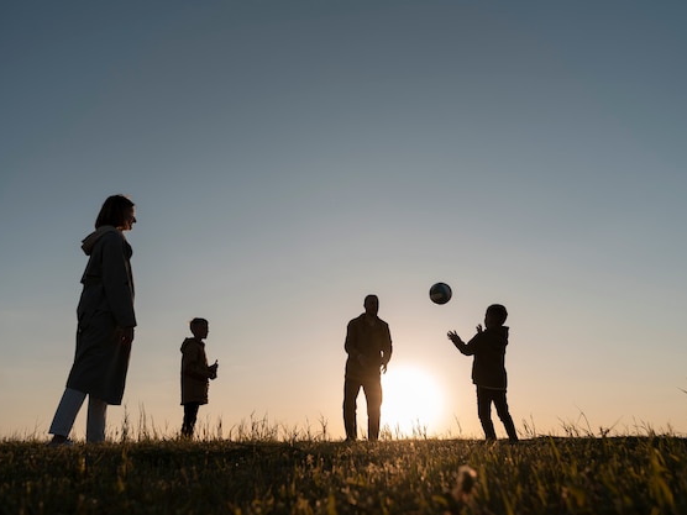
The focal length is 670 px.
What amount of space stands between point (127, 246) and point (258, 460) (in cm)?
321

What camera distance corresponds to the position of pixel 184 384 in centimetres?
1135

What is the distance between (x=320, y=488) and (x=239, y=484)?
0.69 meters

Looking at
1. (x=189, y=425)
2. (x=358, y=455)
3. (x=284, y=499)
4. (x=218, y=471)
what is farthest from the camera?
(x=189, y=425)

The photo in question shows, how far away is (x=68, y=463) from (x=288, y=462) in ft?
6.58

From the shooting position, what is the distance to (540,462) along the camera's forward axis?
5.18 m

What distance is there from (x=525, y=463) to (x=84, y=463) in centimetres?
371

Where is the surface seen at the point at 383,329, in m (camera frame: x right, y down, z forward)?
(0.74, 1.32, 12.30)

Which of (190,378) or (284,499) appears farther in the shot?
(190,378)

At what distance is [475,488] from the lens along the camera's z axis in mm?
4101

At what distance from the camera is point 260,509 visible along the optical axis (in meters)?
3.96

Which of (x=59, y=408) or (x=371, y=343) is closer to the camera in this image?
(x=59, y=408)

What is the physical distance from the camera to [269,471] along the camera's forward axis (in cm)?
603

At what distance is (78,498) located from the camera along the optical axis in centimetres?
466

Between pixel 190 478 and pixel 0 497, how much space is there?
4.83 ft

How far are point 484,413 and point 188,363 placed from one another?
499 centimetres

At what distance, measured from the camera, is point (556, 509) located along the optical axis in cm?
381

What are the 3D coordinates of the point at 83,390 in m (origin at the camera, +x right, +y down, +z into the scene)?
(-2.91, 1.50, 7.44)

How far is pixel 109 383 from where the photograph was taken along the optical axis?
7638mm

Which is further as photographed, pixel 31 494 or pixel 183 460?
pixel 183 460

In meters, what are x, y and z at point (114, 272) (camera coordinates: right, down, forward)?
(-2.69, 0.18, 7.81)

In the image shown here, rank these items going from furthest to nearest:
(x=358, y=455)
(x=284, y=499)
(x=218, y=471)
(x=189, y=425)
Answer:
(x=189, y=425) > (x=358, y=455) > (x=218, y=471) > (x=284, y=499)

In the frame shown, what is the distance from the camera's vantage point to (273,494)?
193 inches
